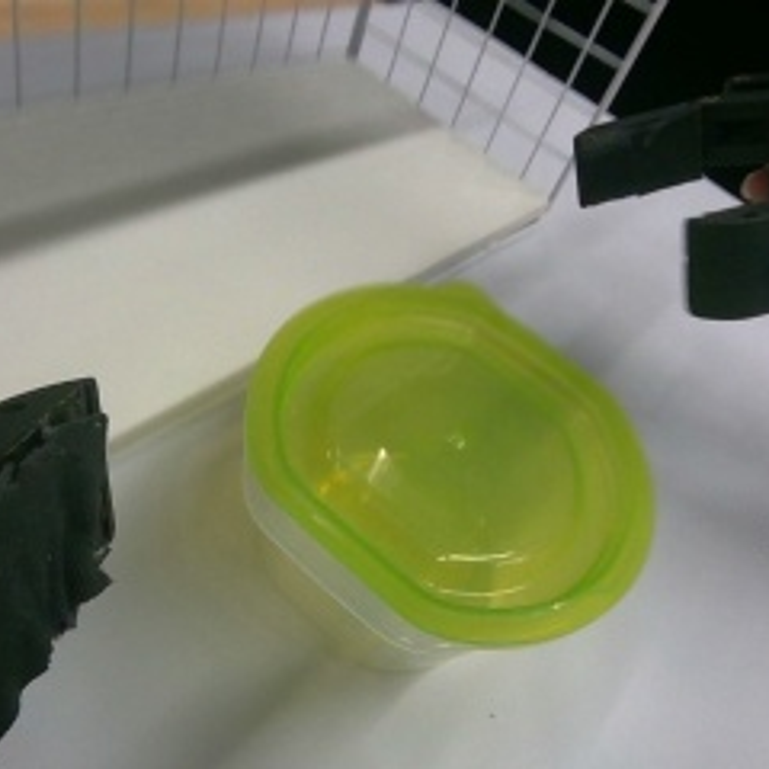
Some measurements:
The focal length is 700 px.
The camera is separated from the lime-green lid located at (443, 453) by 179 millimetres.
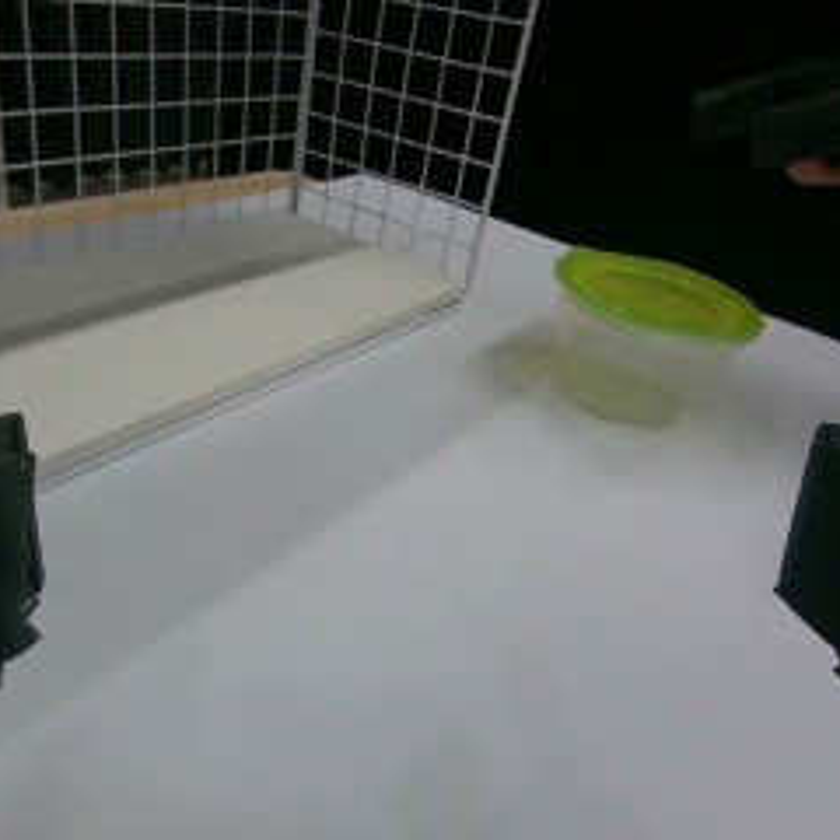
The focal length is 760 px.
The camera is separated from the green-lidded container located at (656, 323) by 347 millimetres.
